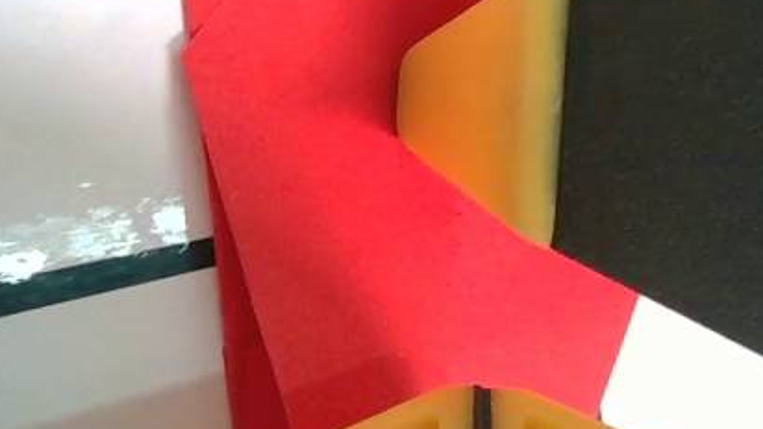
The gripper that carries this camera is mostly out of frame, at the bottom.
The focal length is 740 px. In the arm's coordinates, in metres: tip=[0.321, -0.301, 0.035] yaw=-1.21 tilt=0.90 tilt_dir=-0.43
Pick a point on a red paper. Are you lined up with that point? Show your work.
Red paper: at (391, 291)
Spot straight below the gripper: (372, 394)
Gap right in the image ~ 0.003 m
Gap up in the image ~ 0.016 m
Image right, in the arm's axes = (cos(yaw), sin(yaw)) = (cos(-1.21), sin(-1.21)) = (0.353, -0.936)
Image up, in the arm's axes = (-sin(yaw), cos(yaw)) = (0.936, 0.353)
Move = gap right * image right + gap up * image up = 0.003 * (0.353, -0.936) + 0.016 * (0.936, 0.353) = (0.016, 0.003) m
New position = tip + move = (0.321, -0.301) + (0.016, 0.003) = (0.337, -0.298) m
Length of the move = sqrt(0.016**2 + 0.003**2) = 0.016 m
Lined up (within 0.02 m)? 0.016 < 0.02, so yes
